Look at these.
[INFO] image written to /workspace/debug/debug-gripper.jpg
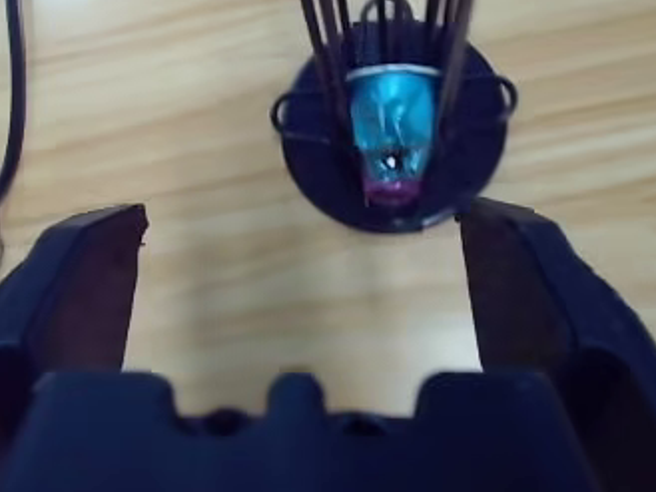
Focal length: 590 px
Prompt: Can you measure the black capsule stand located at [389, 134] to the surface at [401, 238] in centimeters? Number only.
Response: 8.1

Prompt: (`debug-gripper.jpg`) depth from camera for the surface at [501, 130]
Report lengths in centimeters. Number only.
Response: 29.1

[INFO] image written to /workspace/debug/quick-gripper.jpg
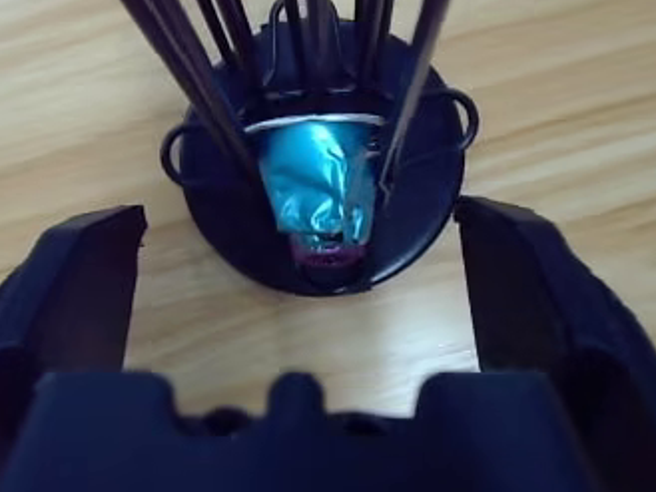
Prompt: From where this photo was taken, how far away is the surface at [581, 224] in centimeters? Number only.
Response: 23.2

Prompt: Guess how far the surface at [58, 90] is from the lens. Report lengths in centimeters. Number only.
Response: 24.1

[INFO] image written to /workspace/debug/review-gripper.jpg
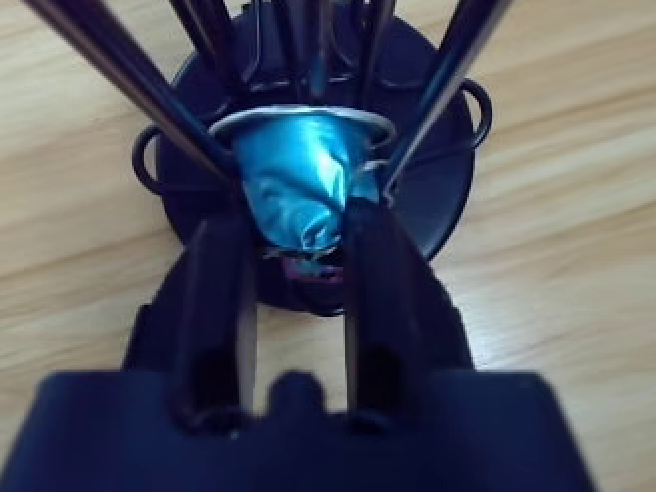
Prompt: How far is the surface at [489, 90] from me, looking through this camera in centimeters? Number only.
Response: 21.4

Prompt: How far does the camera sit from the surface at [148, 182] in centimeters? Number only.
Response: 19.8

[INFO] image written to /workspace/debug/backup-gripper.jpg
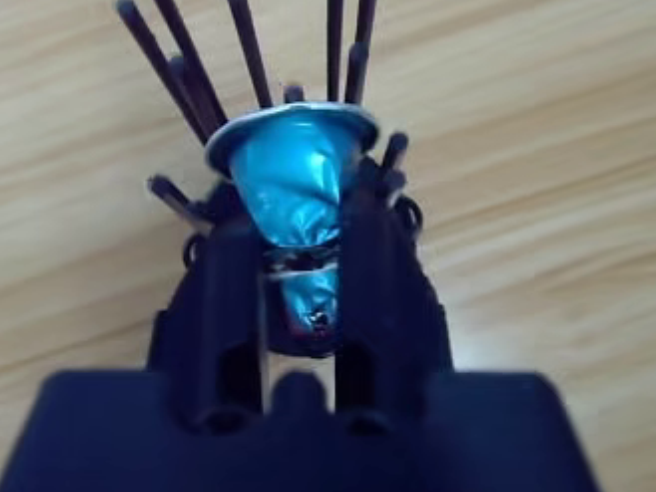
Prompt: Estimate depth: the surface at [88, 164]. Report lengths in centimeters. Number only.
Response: 30.5

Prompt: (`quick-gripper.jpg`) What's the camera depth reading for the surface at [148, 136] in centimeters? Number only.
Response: 23.9

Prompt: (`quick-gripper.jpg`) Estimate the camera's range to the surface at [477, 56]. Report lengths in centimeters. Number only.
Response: 24.1

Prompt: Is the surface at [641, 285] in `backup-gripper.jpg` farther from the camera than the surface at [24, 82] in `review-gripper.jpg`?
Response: Yes.

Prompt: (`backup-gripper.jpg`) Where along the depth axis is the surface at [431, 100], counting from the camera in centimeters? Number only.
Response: 31.3

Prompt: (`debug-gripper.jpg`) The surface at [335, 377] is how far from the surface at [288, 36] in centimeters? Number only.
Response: 18.1

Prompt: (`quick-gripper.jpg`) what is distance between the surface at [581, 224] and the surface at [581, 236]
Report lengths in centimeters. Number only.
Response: 0.5

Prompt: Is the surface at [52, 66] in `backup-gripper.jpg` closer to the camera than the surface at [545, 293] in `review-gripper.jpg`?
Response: No.

